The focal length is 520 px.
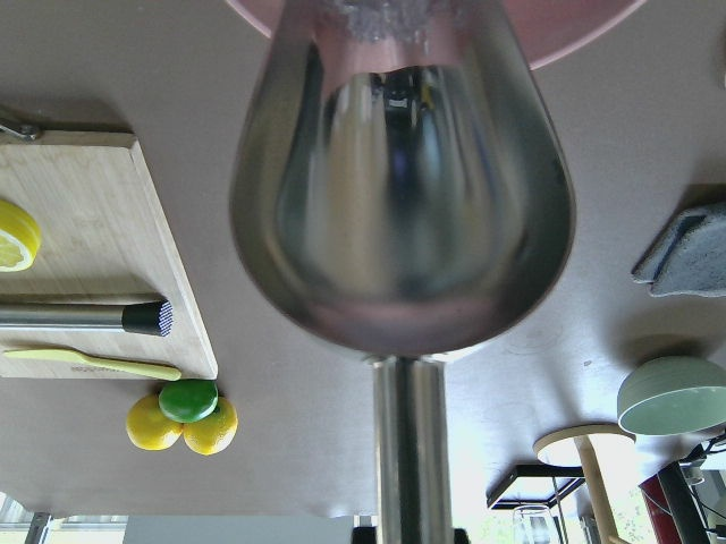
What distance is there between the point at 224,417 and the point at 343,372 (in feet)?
0.52

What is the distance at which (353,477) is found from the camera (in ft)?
3.05

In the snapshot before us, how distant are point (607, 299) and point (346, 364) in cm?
28.5

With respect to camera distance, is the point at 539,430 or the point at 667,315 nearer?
the point at 667,315

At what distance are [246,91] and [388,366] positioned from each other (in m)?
0.27

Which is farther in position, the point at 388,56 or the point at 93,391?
the point at 93,391

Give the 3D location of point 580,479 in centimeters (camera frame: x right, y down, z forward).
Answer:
(37.4, 36.4, 90.9)

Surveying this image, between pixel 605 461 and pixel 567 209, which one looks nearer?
pixel 567 209

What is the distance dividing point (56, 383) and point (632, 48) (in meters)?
0.68

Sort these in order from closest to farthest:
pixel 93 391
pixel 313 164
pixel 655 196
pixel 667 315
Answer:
pixel 313 164 < pixel 655 196 < pixel 667 315 < pixel 93 391

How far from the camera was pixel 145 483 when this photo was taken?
3.069 ft

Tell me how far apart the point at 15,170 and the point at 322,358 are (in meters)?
0.35

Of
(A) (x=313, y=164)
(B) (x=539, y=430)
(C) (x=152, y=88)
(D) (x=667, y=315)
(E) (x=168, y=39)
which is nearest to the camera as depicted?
(A) (x=313, y=164)

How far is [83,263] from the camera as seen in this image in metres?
0.43

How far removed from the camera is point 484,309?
12.2 centimetres

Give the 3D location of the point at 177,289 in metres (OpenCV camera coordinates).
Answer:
(-0.164, 0.017, 0.461)

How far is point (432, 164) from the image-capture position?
0.415 feet

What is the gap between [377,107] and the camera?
131 millimetres

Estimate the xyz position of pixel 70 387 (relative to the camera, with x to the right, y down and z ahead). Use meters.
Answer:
(-0.358, 0.143, 0.639)

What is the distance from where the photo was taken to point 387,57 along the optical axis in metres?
0.14

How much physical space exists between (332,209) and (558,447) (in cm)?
77.9

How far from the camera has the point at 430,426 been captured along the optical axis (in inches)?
4.10

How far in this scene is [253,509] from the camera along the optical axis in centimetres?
107.9
